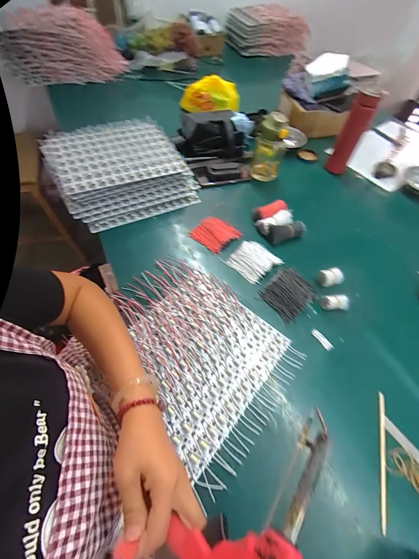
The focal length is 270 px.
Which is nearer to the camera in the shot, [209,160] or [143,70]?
[209,160]

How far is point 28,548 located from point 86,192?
1.886 ft

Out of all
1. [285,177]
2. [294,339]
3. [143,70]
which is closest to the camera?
[294,339]

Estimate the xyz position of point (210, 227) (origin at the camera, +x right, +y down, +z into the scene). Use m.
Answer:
(0.003, -0.127, 0.655)

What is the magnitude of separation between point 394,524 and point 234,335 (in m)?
0.348

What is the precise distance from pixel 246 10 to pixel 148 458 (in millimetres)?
1722

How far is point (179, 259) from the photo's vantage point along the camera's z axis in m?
0.603

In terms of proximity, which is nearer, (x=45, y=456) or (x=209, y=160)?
(x=45, y=456)

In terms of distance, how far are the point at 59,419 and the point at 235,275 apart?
1.390 ft

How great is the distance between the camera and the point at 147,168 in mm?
655

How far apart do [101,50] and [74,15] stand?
119mm

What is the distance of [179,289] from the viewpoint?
554mm

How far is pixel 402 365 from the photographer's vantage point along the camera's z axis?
51.4cm

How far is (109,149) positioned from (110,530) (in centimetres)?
74.2

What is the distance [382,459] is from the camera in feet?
1.369

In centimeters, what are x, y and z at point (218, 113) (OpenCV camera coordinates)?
(2.9, -51.3, 82.3)

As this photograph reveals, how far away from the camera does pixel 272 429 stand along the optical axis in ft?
1.396

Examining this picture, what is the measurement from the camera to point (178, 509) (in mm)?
258

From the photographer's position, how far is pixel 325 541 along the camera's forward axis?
0.353 m

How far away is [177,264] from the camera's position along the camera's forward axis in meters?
0.593

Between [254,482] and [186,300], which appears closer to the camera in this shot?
[254,482]

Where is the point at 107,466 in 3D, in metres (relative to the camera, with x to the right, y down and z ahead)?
(-0.115, 0.210, 0.298)

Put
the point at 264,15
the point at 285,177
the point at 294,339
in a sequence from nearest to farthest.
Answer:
1. the point at 294,339
2. the point at 285,177
3. the point at 264,15
